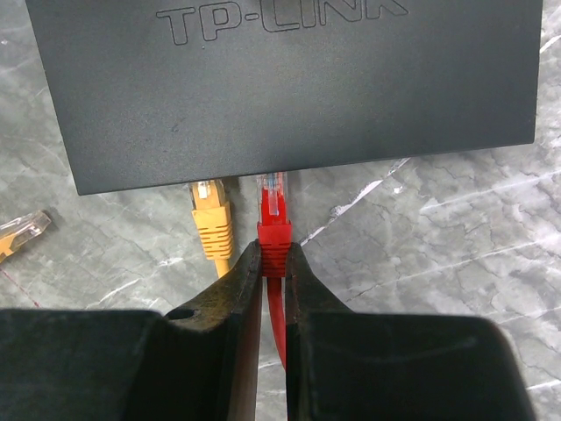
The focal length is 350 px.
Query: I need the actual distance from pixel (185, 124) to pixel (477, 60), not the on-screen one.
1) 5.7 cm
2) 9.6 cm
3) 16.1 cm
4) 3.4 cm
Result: 2)
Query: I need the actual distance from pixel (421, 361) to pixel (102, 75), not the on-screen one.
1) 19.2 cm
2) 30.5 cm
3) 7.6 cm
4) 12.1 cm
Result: 4)
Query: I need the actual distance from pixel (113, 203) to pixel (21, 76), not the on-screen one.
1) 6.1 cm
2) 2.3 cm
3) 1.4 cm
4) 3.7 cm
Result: 1)
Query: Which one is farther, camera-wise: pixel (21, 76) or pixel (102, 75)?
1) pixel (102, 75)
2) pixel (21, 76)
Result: 2)
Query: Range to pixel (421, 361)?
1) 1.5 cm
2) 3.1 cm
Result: 2)
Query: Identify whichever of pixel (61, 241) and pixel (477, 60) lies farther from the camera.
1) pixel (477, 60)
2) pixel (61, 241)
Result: 2)
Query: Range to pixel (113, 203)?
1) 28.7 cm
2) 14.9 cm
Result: 2)
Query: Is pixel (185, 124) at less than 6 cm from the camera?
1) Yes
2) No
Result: 2)
